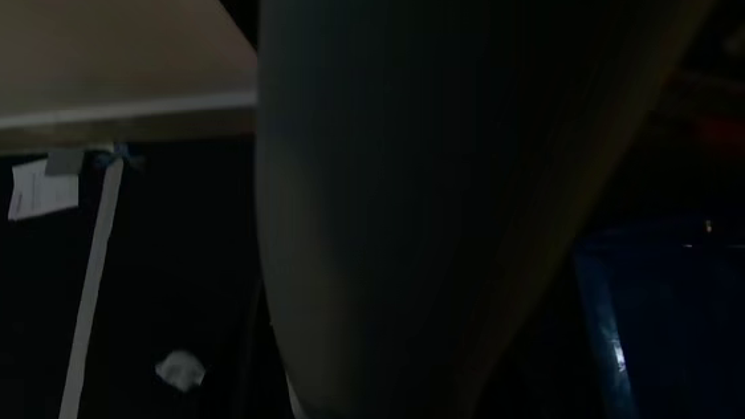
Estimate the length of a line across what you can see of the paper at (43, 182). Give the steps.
Real size: about 9.4 cm
Edge pixels: (43, 159), (43, 214)
Size in the image = 214 - 159 = 55 px
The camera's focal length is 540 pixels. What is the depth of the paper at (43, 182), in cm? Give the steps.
Distance from the camera = focal length * real size / size in the image = 540 * 9.4 / 55 = 92.3 cm
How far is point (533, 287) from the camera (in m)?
0.054
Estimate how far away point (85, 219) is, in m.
0.844
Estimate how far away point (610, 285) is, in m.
0.601
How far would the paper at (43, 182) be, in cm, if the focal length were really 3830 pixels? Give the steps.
Distance from the camera = focal length * real size / size in the image = 3830 * 9.4 / 55 = 654.6 cm
